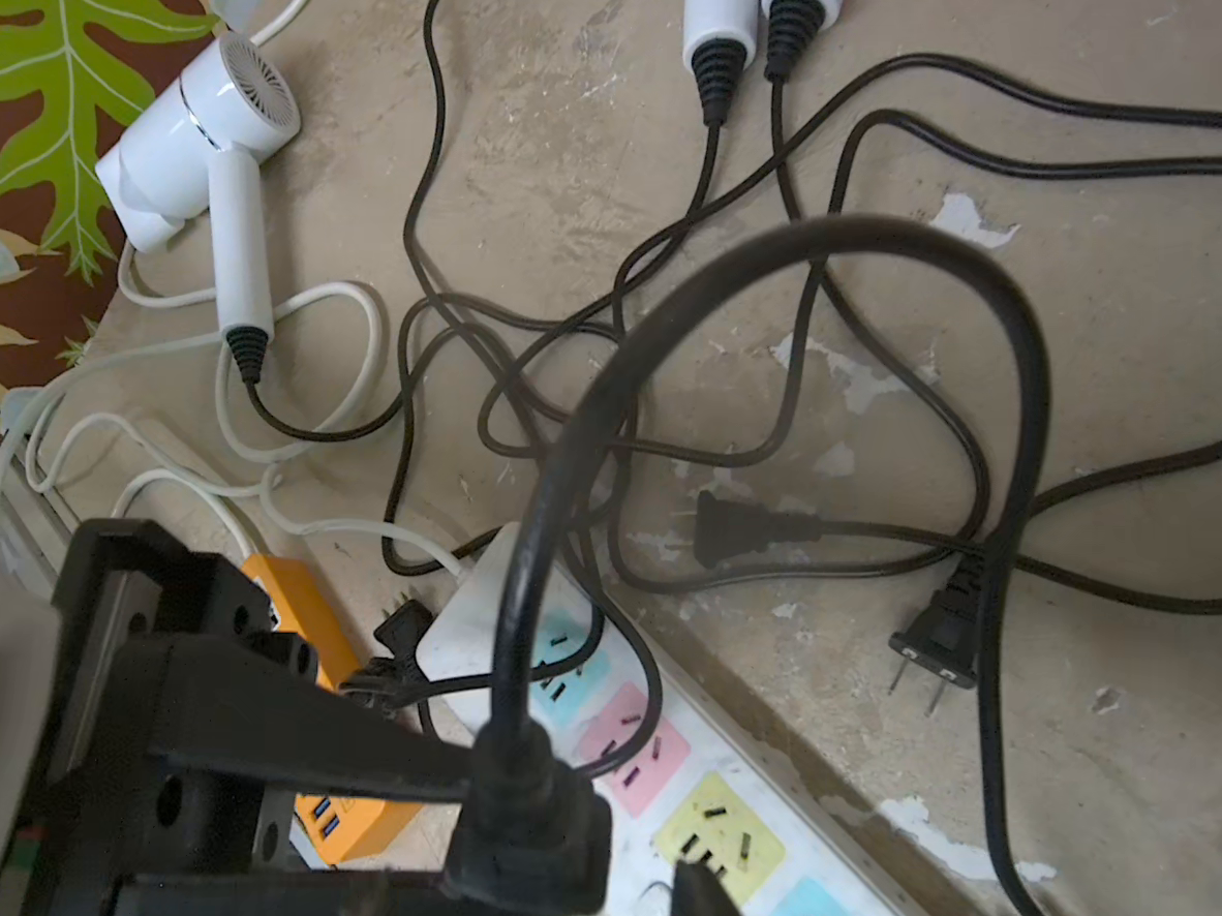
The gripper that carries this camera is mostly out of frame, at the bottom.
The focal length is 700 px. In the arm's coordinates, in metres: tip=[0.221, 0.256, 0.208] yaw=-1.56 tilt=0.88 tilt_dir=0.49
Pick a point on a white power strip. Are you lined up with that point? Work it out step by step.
White power strip: pixel (645, 896)
Where the gripper would land if lowered straight down: (769, 811)
Offset right in the image ≈ -0.046 m
Offset up in the image ≈ -0.030 m
Image right, in the arm's axes = (cos(yaw), sin(yaw)) = (cos(-1.56), sin(-1.56)) = (0.011, -1.000)
Image up, in the arm's axes = (-sin(yaw), cos(yaw)) = (1.000, 0.011)
Move = offset right × image right + offset up × image up = -0.046 × (0.011, -1.000) + (-0.030) × (1.000, 0.011) = (-0.031, 0.046) m
Goal = tip + move = (0.221, 0.256) + (-0.031, 0.046) = (0.190, 0.302) m
Length of the move = √((-0.031)² + 0.046²) = 0.055 m
Lined up (within 0.02 m)? 0.055 ≥ 0.02, so no
